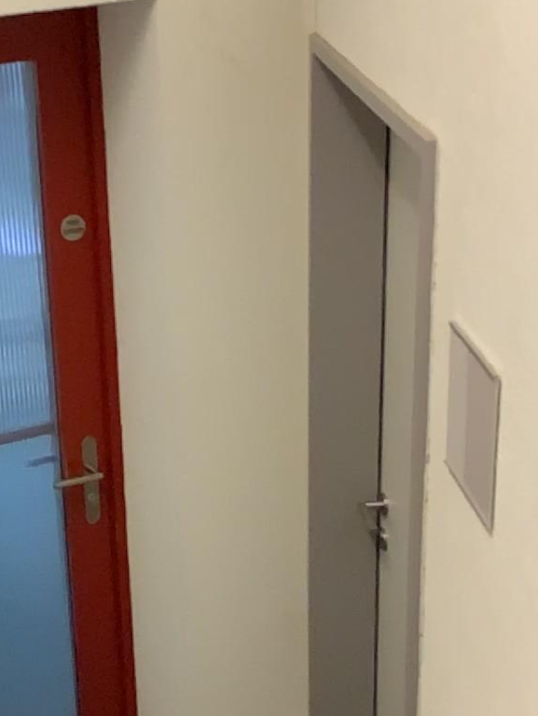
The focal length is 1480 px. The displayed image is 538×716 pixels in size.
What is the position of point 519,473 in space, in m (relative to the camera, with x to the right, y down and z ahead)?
(0.30, 0.14, 1.84)

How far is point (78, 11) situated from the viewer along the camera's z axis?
308cm

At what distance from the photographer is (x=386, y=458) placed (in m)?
3.18

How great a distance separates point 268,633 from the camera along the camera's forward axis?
3.47 m

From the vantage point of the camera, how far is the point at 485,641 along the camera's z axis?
2.05 metres

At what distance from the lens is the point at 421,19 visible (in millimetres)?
2148

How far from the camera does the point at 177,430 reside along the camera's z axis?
3335mm

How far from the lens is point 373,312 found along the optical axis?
3.10 m

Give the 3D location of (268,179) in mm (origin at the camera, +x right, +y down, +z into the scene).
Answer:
(-4, -367, 3092)

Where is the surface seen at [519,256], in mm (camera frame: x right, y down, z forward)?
(292, -118, 1788)

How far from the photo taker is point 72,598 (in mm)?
3681

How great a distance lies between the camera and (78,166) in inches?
128
